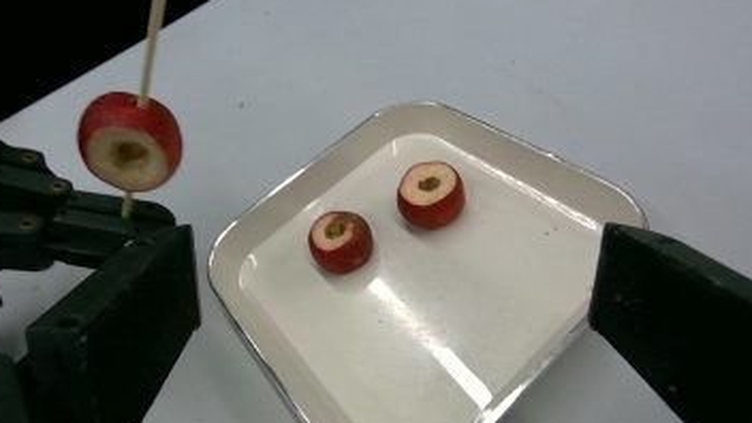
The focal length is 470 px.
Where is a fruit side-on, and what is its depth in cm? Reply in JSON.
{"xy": [131, 137], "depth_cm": 13.9}
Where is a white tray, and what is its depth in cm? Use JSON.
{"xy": [404, 347], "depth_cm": 18.5}
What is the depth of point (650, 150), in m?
0.213
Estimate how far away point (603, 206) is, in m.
0.190
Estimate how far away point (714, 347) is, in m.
0.068
